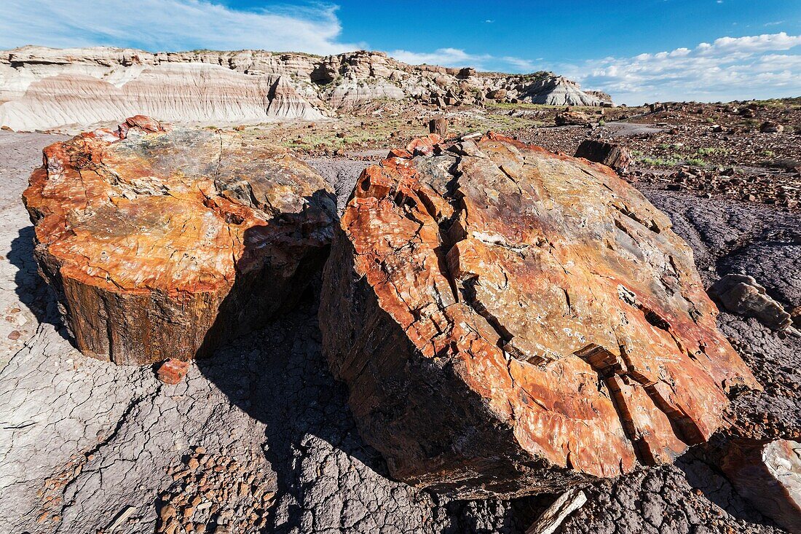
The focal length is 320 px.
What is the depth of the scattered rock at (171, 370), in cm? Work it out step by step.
Opposite edges: (156, 371), (188, 371)
Physical span ~ 34.7 cm
Apparent span = 188 - 156 = 32 px
Depth = focal length * physical span / apparent span = 320 * 34.7 / 32 = 347.0 cm
